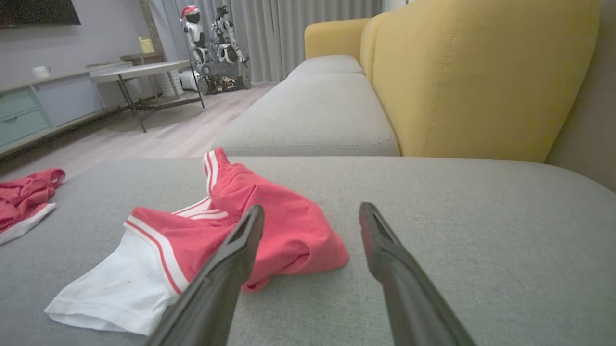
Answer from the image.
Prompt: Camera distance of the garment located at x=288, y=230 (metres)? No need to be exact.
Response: That's 0.22 metres.

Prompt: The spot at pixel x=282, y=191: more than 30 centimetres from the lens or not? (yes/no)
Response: No.

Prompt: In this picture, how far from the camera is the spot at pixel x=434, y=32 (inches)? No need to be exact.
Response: Around 19 inches.

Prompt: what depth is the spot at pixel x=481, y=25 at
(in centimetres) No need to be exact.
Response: The camera is 41 centimetres from the spot at pixel x=481, y=25.

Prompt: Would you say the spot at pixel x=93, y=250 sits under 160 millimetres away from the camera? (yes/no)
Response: No.

